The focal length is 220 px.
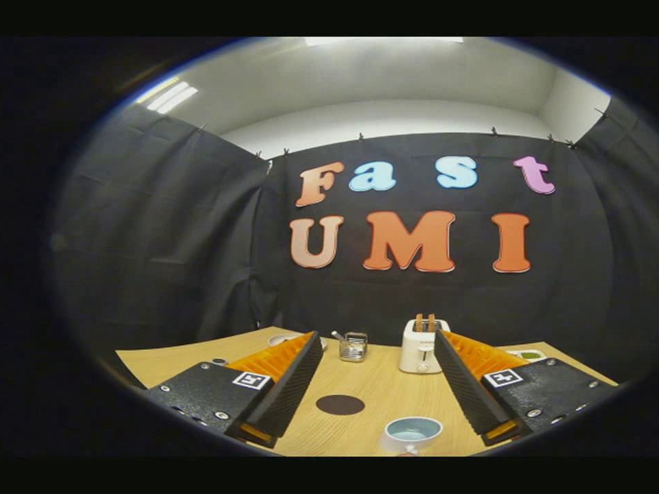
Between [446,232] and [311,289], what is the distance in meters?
0.702

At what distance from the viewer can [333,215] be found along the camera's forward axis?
1.095 m

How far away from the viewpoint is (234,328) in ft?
3.799

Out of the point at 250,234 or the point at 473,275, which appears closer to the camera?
the point at 473,275

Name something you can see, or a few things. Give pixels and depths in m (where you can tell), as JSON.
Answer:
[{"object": "white dish", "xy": [284, 338]}, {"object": "white toaster", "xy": [421, 346], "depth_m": 0.473}, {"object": "wooden table", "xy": [379, 384]}, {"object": "dark round coaster", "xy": [340, 404]}, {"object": "small metal wire basket", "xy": [353, 346]}, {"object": "pale blue cup", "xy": [411, 433]}]

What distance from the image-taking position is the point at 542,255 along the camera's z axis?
58.7 cm

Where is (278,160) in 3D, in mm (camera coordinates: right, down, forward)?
(-365, -665, 1394)

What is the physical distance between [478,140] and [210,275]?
1600 millimetres

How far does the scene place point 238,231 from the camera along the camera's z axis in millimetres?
1291

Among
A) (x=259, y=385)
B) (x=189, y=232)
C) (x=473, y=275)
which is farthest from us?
(x=189, y=232)

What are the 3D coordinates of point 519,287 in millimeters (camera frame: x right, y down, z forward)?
(723, 174, 623)

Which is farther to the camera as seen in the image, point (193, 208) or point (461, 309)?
point (193, 208)

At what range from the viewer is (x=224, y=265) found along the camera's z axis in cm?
121.8

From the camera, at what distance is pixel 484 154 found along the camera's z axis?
29.96 inches

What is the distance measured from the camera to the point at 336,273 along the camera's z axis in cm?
103.6

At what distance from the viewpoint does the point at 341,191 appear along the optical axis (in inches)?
43.17

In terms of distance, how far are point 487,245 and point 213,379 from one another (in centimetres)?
92.8

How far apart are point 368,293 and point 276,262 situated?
575mm
